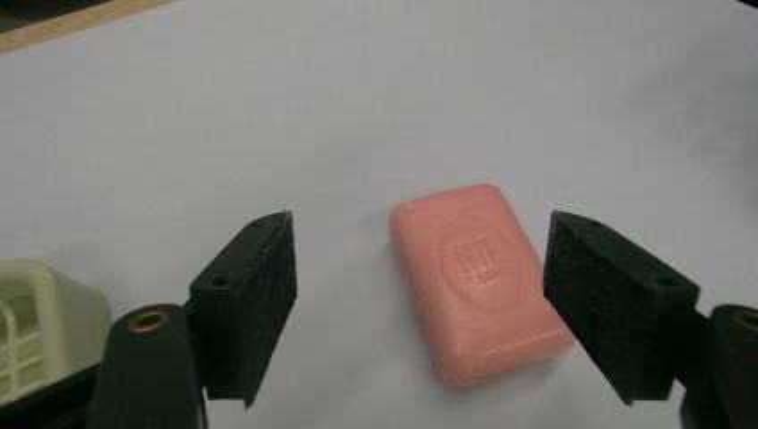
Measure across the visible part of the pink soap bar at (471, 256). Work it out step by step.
Actual span ≈ 7.3 cm
Endpoints: (448, 191), (511, 368)
Span in the image = sqrt((511 - 448)^2 + (368 - 191)^2) = 188 px
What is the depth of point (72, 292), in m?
0.146
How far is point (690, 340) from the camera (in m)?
0.066
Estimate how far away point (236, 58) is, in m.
0.263
